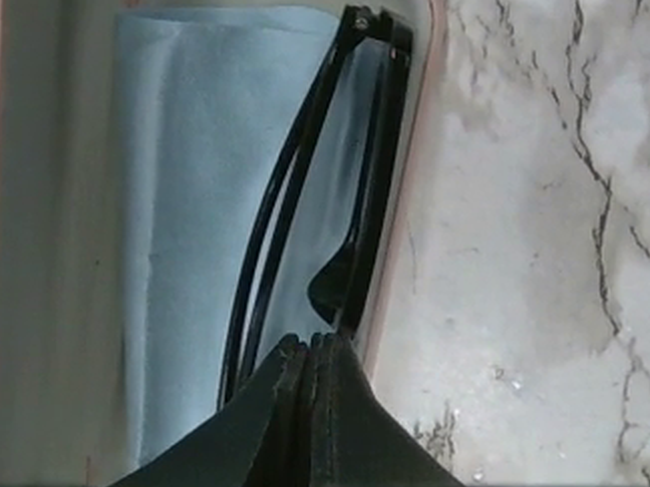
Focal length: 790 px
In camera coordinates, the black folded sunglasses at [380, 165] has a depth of 18 centimeters.
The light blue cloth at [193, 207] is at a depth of 19 centimeters.
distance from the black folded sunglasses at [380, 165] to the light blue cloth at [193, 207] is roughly 5 centimeters
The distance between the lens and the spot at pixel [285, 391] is 11 centimeters.
